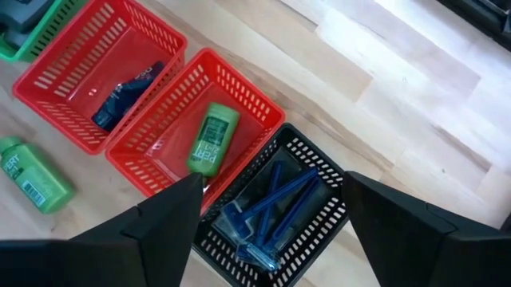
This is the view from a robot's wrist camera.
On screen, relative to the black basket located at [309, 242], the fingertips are higher.
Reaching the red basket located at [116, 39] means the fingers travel 18.2 cm left, 6.3 cm up and 24.9 cm forward.
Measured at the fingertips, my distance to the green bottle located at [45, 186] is 29.5 cm.
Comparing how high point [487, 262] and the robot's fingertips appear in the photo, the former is lower.
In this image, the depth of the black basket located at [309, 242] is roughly 27.2 cm.
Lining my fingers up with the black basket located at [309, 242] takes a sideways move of 4.7 cm right.
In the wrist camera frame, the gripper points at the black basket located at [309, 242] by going down.
